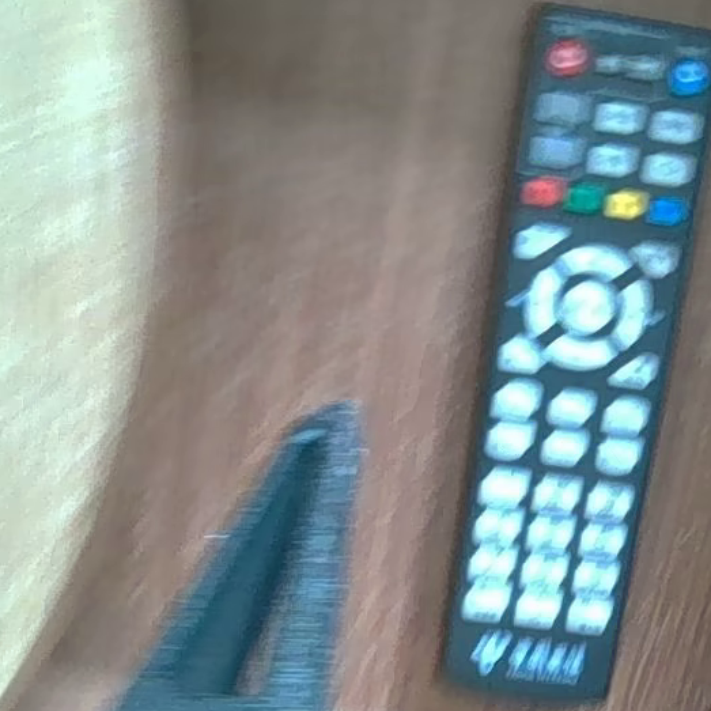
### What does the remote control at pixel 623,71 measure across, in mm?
46 millimeters

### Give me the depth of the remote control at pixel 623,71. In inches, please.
8.6 inches

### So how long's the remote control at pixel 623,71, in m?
0.184 meters

